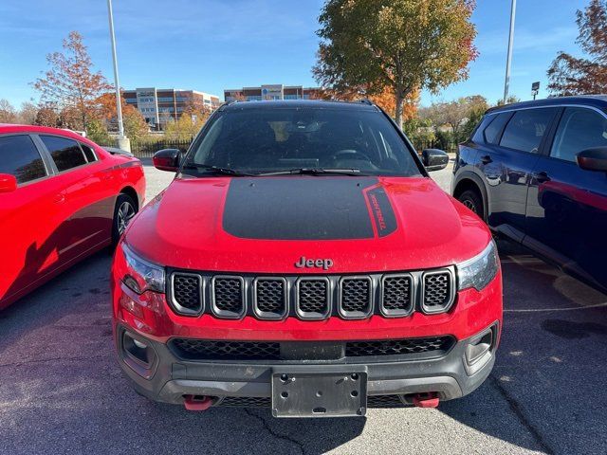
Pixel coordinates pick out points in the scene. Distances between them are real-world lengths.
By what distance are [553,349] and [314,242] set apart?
2398 millimetres

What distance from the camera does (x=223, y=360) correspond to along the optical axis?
1882 mm

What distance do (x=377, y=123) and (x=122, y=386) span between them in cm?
264

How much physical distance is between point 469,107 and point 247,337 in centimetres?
4035

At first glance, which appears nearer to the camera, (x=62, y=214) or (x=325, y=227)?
(x=325, y=227)

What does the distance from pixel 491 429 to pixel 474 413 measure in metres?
0.14

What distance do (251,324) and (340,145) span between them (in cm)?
181

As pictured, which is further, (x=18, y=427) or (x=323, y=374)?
(x=18, y=427)

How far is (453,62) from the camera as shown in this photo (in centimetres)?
1734

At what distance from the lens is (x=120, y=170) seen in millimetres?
5516

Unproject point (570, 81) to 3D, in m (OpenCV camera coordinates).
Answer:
(10.27, -5.64, 16.91)

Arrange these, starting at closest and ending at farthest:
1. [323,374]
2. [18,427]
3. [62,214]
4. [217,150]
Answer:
[323,374]
[18,427]
[217,150]
[62,214]

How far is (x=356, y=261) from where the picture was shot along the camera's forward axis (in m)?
1.87

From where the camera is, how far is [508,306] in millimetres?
4031

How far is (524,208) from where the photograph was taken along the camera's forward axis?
165 inches

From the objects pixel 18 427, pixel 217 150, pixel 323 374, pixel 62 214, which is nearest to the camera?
pixel 323 374

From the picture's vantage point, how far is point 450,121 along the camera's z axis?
128 ft

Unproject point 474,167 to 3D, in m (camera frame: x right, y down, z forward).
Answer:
(2.05, -0.72, 5.27)

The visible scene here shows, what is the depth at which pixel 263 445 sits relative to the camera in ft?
7.45

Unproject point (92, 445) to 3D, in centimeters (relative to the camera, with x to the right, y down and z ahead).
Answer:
(-109, 112, 226)

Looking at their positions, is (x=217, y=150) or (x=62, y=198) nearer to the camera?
(x=217, y=150)

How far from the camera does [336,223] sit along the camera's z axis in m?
2.11

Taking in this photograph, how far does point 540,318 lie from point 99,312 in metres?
3.85
